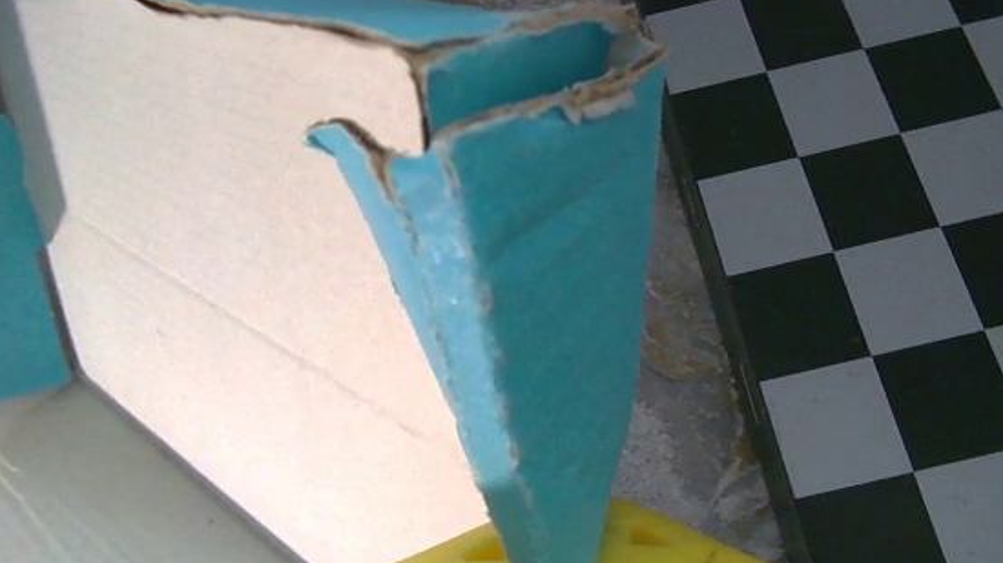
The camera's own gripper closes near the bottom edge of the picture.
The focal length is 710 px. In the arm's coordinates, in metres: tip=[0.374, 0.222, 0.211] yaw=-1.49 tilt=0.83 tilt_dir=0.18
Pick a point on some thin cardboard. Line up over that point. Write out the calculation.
Thin cardboard: at (299, 339)
Spot straight below the gripper: (563, 545)
Error right in the image ~ -0.051 m
Error up in the image ~ 0.037 m
Image right, in the arm's axes = (cos(yaw), sin(yaw)) = (cos(-1.49), sin(-1.49)) = (0.081, -0.997)
Image up, in the arm's axes = (-sin(yaw), cos(yaw)) = (0.997, 0.081)
Move = error right * image right + error up * image up = -0.051 * (0.081, -0.997) + 0.037 * (0.997, 0.081) = (0.033, 0.054) m
Goal = tip + move = (0.374, 0.222) + (0.033, 0.054) = (0.407, 0.276) m
Length of the move = sqrt(0.033**2 + 0.054**2) = 0.063 m
Lined up before the move (within 0.02 m)? 0.063 >= 0.02, so no
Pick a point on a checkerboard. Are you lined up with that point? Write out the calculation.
Checkerboard: at (890, 20)
Spot straight below the gripper: (563, 545)
Error right in the image ~ 0.121 m
Error up in the image ~ 0.198 m
Image right, in the arm's axes = (cos(yaw), sin(yaw)) = (cos(-1.49), sin(-1.49)) = (0.081, -0.997)
Image up, in the arm's axes = (-sin(yaw), cos(yaw)) = (0.997, 0.081)
Move = error right * image right + error up * image up = 0.121 * (0.081, -0.997) + 0.198 * (0.997, 0.081) = (0.207, -0.105) m
Goal = tip + move = (0.374, 0.222) + (0.207, -0.105) = (0.581, 0.117) m
Length of the move = sqrt(0.207**2 + (-0.105)**2) = 0.232 m
Lined up (within 0.02 m)? 0.232 >= 0.02, so no
